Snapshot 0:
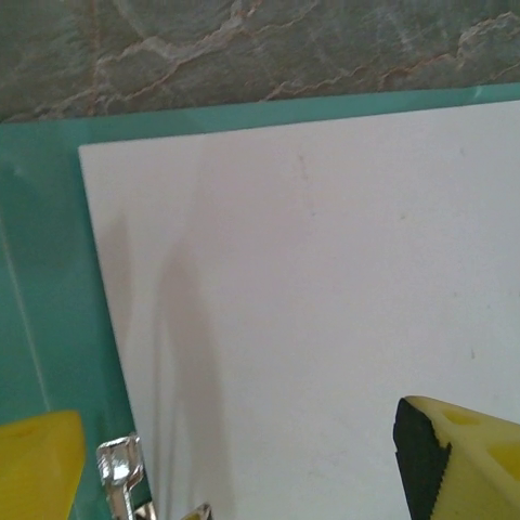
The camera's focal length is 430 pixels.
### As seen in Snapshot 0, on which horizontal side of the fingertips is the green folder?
left

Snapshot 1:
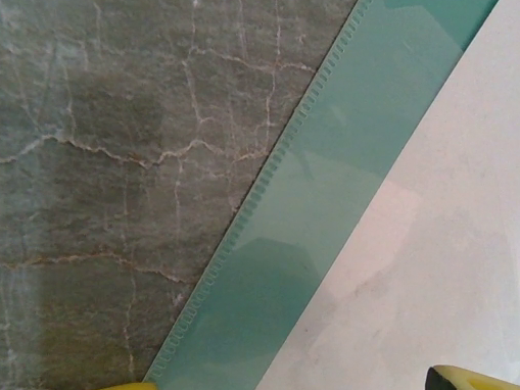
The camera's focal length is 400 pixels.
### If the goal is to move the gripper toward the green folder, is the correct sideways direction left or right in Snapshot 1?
right

